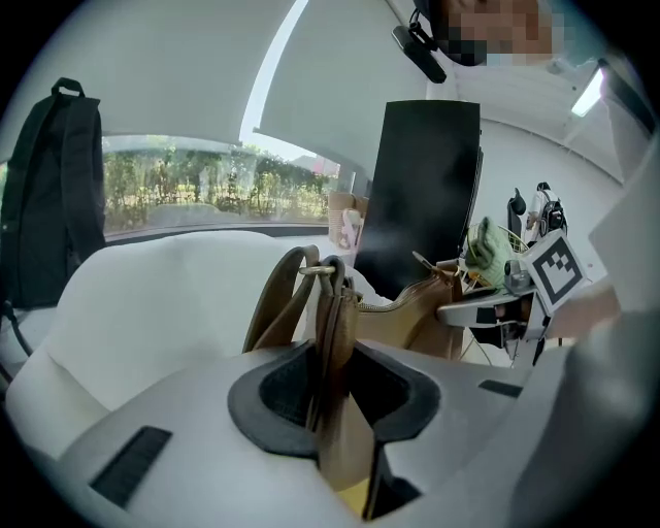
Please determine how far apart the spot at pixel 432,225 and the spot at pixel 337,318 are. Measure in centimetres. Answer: It comes to 51.6 centimetres.
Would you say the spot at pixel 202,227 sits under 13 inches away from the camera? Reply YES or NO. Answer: NO
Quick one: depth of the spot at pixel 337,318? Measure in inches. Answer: Approximately 3.5 inches.
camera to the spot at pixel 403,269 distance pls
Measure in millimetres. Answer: Depth: 544 millimetres.
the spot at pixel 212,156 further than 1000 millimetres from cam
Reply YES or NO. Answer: NO
